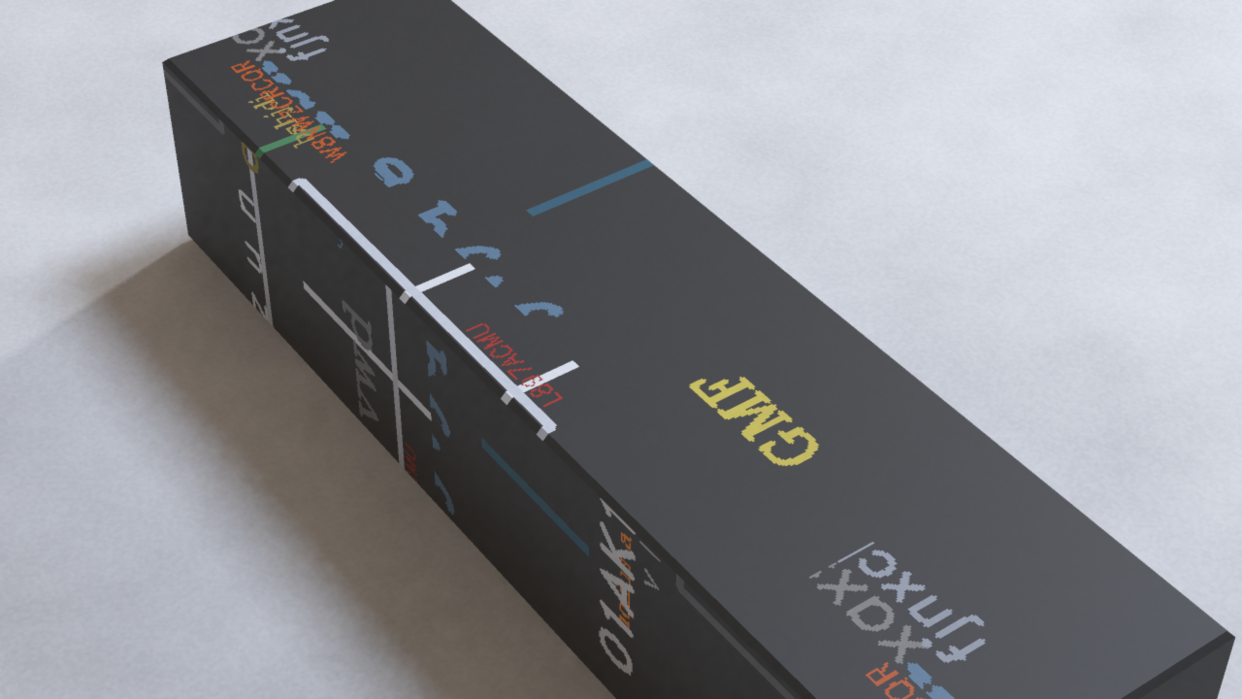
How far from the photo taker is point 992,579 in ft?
0.80

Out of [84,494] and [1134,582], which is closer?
[1134,582]

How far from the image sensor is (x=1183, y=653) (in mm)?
236

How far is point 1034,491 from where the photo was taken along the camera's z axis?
0.26m

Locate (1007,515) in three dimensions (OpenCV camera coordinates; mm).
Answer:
(45, 19, 252)

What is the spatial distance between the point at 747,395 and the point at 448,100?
0.08 meters

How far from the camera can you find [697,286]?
0.28 metres

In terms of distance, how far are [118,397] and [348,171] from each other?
50mm

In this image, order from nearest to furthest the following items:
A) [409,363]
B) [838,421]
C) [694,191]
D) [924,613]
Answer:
[924,613] < [838,421] < [409,363] < [694,191]

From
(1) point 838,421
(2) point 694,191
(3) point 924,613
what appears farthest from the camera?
(2) point 694,191

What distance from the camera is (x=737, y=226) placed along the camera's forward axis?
0.35m

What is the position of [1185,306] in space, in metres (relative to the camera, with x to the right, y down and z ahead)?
(0.088, -0.007, 0.335)

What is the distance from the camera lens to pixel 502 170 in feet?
0.99

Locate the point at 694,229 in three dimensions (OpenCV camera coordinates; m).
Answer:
(0.010, -0.016, 0.292)

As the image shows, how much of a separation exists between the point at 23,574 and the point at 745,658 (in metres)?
0.11

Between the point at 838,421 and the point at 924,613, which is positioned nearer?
the point at 924,613

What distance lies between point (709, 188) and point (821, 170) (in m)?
0.02

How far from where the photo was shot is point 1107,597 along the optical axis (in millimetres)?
242

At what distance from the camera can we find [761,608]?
24.0 centimetres

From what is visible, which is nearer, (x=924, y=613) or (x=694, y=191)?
(x=924, y=613)

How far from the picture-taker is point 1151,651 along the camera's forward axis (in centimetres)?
23.6

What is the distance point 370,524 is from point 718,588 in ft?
0.23
